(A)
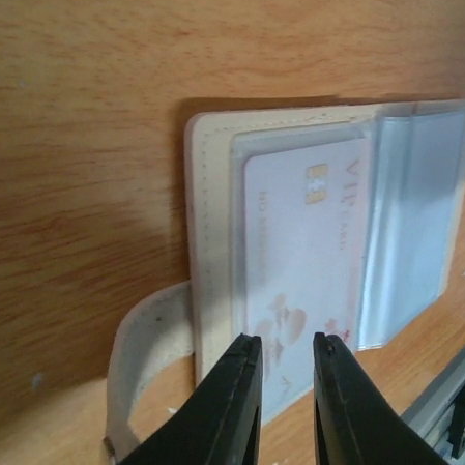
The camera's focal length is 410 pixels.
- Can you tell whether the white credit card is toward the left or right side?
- right
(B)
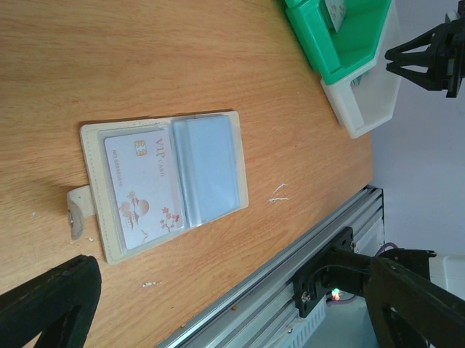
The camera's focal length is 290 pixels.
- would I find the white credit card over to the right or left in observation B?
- left
